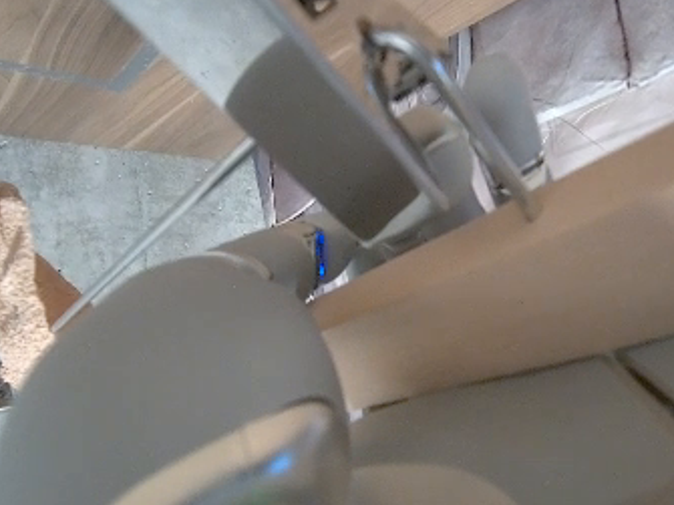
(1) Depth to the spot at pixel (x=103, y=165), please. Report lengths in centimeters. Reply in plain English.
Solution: The spot at pixel (x=103, y=165) sits 79.2 centimeters from the camera.
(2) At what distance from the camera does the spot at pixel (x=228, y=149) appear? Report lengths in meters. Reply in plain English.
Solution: The z-distance from the camera to the spot at pixel (x=228, y=149) is 0.855 meters.
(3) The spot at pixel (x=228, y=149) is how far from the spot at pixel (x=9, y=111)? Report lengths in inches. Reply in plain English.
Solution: From the spot at pixel (x=9, y=111) to the spot at pixel (x=228, y=149) it is 12.1 inches.
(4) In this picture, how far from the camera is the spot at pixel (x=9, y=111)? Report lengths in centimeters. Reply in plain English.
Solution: The distance from the camera to the spot at pixel (x=9, y=111) is 63.6 centimeters.
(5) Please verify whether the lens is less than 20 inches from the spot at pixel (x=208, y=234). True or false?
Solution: False
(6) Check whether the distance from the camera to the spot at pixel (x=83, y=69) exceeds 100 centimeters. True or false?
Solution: False
